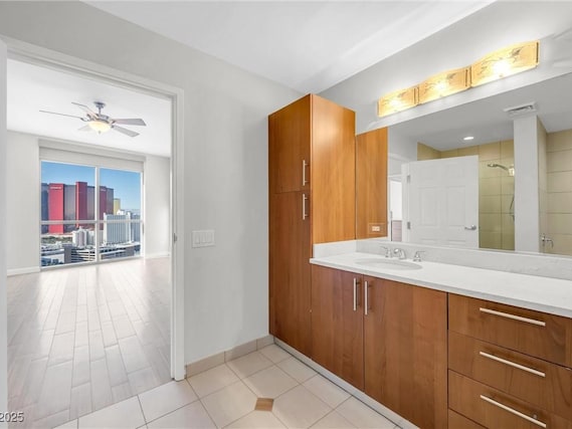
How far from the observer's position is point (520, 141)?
1435 mm

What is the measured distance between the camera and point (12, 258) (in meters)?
4.61

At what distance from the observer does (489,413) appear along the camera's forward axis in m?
1.06

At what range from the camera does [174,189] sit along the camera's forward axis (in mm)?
1849

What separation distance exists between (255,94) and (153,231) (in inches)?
225

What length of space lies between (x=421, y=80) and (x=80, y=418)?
320 cm

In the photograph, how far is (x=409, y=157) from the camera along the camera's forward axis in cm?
194

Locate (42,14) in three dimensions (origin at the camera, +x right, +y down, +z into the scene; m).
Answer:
(-1.38, -1.13, 1.41)

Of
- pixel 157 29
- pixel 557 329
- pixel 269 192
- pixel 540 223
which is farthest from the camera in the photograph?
pixel 269 192

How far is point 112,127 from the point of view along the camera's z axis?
12.5 feet

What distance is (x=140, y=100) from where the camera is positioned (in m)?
3.35

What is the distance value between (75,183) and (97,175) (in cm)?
43

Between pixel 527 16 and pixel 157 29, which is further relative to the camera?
pixel 157 29

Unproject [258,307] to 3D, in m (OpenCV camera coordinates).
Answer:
(-0.25, 0.87, 2.30)

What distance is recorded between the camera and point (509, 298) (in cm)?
100

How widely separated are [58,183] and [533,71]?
24.3ft

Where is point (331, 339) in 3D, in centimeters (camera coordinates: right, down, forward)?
(33, 90, 177)

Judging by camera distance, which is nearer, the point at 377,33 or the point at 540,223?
the point at 540,223

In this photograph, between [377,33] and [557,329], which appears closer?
[557,329]

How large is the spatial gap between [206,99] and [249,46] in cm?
53

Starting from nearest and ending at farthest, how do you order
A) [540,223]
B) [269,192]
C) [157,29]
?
[540,223], [157,29], [269,192]

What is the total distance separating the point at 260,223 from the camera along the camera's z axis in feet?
7.61

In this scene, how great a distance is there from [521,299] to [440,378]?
1.78 feet
